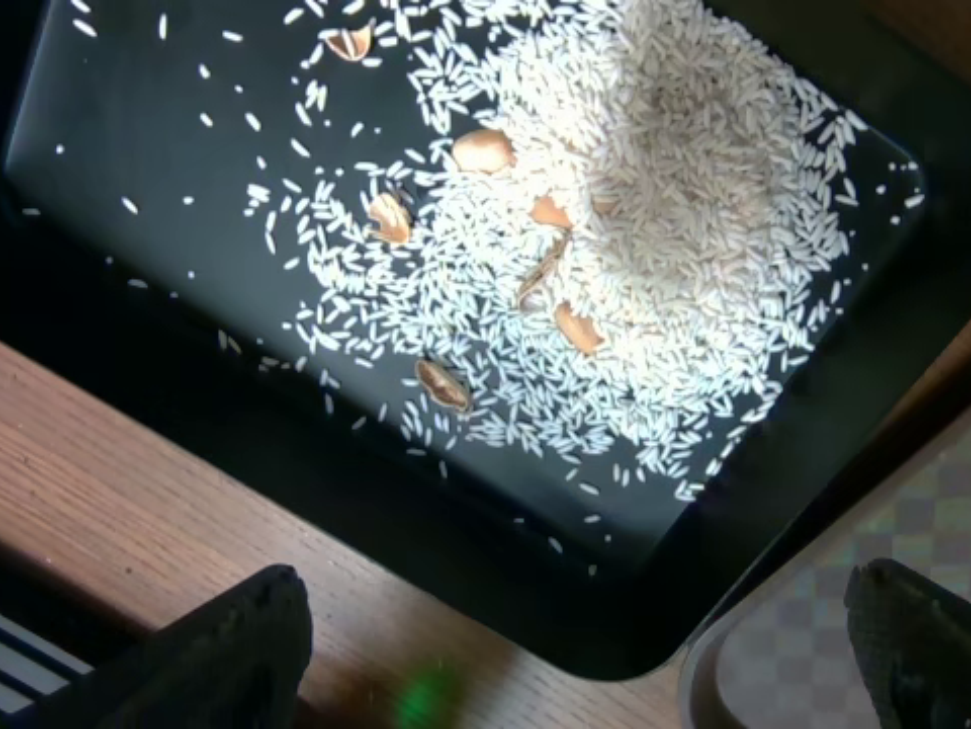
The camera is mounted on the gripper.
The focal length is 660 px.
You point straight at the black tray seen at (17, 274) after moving 7 inches left and 0 inches up.
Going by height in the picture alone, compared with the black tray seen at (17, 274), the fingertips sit lower.
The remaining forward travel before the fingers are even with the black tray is 5 inches.
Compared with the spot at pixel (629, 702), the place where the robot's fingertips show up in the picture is higher.
